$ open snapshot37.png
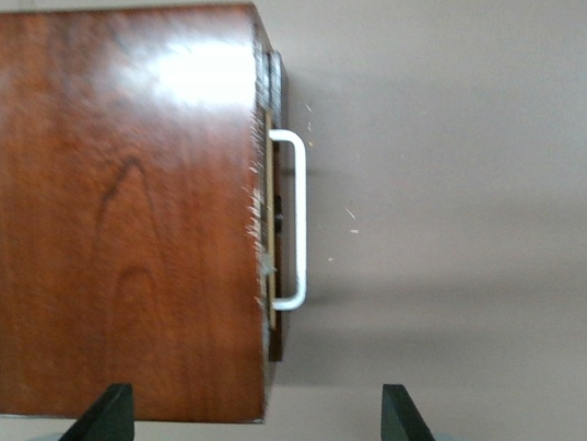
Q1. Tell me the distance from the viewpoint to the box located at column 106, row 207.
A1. About 34.2cm from the camera.

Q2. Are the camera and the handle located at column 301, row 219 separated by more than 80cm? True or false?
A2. false

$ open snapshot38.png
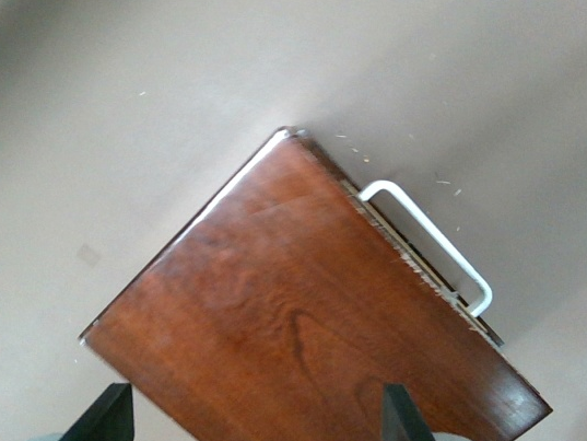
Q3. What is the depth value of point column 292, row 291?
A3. The camera is 35.1cm from point column 292, row 291.

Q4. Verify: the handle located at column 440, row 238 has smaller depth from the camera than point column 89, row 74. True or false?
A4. true

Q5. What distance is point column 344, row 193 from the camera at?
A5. Looks like 33.5cm.

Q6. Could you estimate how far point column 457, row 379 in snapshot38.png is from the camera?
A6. That's 36.5cm.

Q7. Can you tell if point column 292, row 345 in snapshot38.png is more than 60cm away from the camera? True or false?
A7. false

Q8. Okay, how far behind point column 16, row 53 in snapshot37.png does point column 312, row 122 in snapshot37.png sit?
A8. Estimated 20.1cm.

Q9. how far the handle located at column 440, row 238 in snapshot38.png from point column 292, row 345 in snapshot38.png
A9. Close to 16.8cm.

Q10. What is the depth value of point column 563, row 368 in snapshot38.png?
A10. Roughly 58.4cm from the viewpoint.

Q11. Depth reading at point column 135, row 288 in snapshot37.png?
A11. 35.0cm or so.

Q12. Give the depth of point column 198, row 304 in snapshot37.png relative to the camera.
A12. Depth: 34.9cm.

